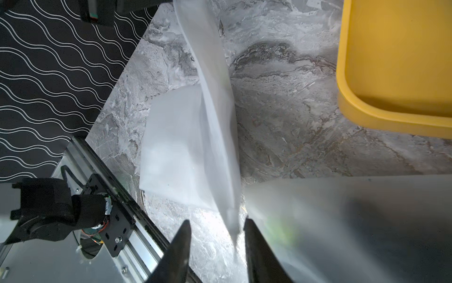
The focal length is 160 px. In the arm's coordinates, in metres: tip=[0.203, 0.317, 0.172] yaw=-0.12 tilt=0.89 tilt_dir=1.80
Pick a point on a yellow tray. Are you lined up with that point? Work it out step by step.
Yellow tray: pixel (394, 70)
Where the gripper would land if lowered straight down: (262, 212)
Offset right in the image ~ 0.195 m
Offset up in the image ~ 0.174 m
Image right, in the arm's axes = (cos(yaw), sin(yaw)) = (cos(-0.12), sin(-0.12)) = (0.993, -0.120)
Image up, in the arm's axes = (-sin(yaw), cos(yaw)) = (0.120, 0.993)
Move = offset right * image right + offset up * image up = 0.195 * (0.993, -0.120) + 0.174 * (0.120, 0.993) = (0.215, 0.149) m
New position = tip + move = (0.203, 0.317) + (0.215, 0.149) = (0.418, 0.466) m
Distance to move = sqrt(0.215**2 + 0.149**2) = 0.262 m
Lined up (within 0.02 m)? 0.262 >= 0.02, so no
